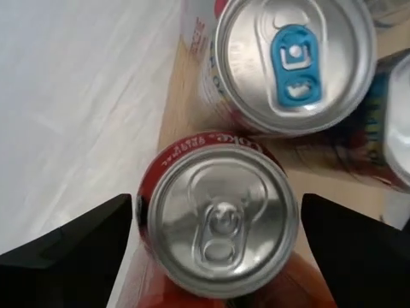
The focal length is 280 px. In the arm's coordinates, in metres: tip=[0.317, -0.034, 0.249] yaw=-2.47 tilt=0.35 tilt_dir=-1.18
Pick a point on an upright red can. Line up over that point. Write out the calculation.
Upright red can: pixel (216, 217)
Where the gripper would land: (213, 204)
Error right in the image: about -0.002 m
Error up in the image: about -0.002 m
Image right, in the arm's axes = (cos(yaw), sin(yaw)) = (cos(-2.47), sin(-2.47)) = (-0.783, -0.622)
Image up, in the arm's axes = (-sin(yaw), cos(yaw)) = (0.622, -0.783)
Move = error right * image right + error up * image up = -0.002 * (-0.783, -0.622) + (-0.002) * (0.622, -0.783) = (0.000, 0.003) m
Target = tip + move = (0.317, -0.034) + (0.000, 0.003) = (0.317, -0.031) m
Length of the move = sqrt(0.000^2 + 0.003^2) = 0.003 m
Already lined up (within 0.02 m)? 0.003 < 0.02, so yes
